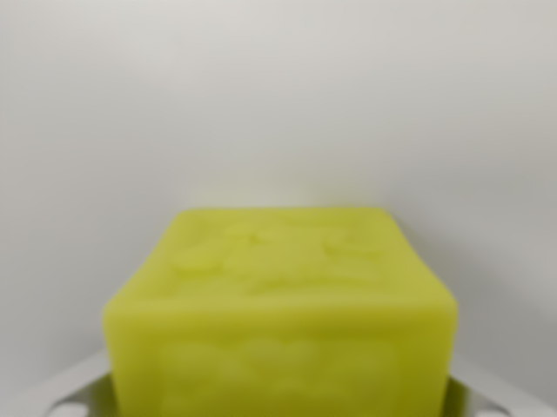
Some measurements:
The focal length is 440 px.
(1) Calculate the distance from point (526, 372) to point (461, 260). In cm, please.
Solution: 4.1 cm.
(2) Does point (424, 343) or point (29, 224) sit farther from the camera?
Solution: Point (29, 224).
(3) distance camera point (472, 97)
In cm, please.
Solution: 10.6 cm.
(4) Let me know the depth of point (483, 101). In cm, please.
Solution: 10.6 cm.
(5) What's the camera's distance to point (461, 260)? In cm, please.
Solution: 11.8 cm.
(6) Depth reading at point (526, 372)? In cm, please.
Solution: 12.8 cm.
